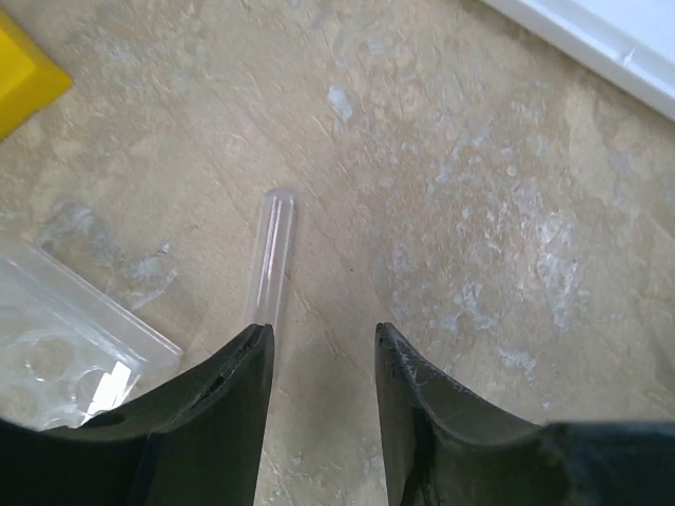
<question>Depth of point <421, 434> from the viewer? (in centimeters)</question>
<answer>Approx. 6.6 centimeters.</answer>
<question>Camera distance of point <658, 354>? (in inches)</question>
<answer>Approx. 7.0 inches.</answer>
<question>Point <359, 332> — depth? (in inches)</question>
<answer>Approx. 7.1 inches.</answer>
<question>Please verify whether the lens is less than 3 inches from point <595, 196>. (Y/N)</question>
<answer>N.</answer>
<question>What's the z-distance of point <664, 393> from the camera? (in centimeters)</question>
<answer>Approx. 17.6 centimeters.</answer>
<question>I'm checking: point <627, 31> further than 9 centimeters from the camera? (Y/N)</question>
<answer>Y.</answer>
